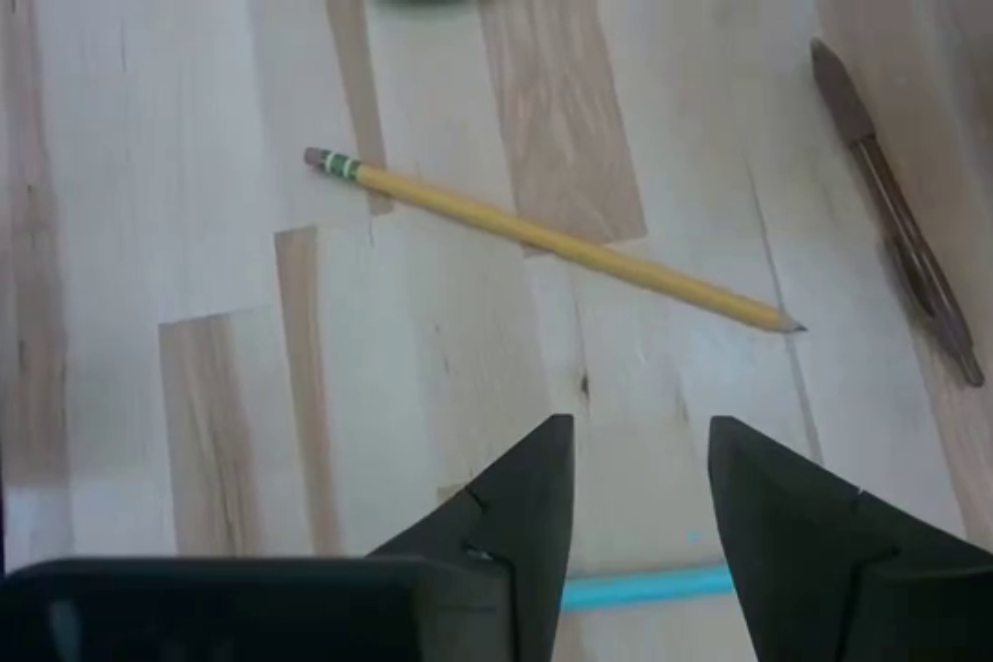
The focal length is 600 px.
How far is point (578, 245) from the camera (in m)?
0.21
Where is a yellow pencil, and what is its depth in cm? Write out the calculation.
Location: (635, 269)
Edges: (305, 153), (802, 329)
Span in the image = sqrt((802 - 305)^2 + (329 - 153)^2) = 527 px
Actual span: about 19.3 cm
Depth = focal length * actual span / span in the image = 600 * 19.3 / 527 = 22.0 cm
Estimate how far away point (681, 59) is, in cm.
23.3
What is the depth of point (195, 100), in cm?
22.3
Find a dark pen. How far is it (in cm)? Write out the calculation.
Location: (922, 274)
Edges: (811, 43), (973, 385)
Span in the image = sqrt((973 - 811)^2 + (385 - 43)^2) = 378 px
Actual span: about 14.3 cm
Depth = focal length * actual span / span in the image = 600 * 14.3 / 378 = 22.7 cm
